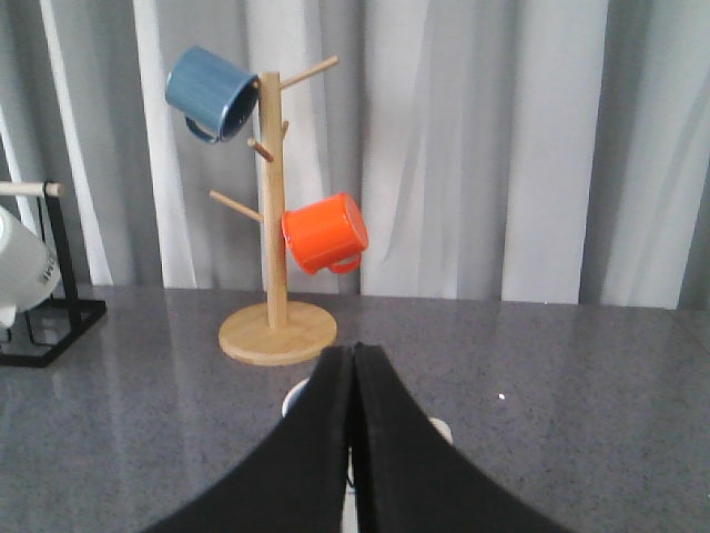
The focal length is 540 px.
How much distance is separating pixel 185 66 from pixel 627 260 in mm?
554

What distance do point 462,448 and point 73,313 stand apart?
445 millimetres

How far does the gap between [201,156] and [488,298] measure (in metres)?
0.419

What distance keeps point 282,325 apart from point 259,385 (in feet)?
0.322

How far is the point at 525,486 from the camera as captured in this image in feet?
1.360

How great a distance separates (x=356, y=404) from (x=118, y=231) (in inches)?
28.62

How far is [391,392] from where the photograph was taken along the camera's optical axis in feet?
0.300

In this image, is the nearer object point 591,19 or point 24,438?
point 24,438

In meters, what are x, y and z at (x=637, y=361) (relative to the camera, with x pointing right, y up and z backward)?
(0.301, -0.113, -0.579)

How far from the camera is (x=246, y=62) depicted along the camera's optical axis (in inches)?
26.27

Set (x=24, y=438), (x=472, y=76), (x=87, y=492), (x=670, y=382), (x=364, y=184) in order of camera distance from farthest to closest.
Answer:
(x=364, y=184) → (x=472, y=76) → (x=670, y=382) → (x=24, y=438) → (x=87, y=492)

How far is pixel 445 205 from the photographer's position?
2.191 ft

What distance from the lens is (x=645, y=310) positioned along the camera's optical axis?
2.258ft

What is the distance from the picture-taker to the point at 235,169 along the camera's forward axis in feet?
2.342

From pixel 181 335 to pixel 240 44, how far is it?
1.156ft

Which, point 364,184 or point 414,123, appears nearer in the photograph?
point 414,123

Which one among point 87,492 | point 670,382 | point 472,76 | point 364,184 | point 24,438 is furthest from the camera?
point 364,184

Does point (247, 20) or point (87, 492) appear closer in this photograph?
point (87, 492)

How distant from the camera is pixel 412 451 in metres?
0.074

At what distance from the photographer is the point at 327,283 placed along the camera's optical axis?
28.87 inches

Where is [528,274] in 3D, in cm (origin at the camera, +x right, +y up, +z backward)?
(22.4, -2.7, -69.2)

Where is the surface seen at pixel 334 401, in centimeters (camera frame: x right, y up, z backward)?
(-0.3, -2.4, -8.8)

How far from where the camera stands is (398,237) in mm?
686
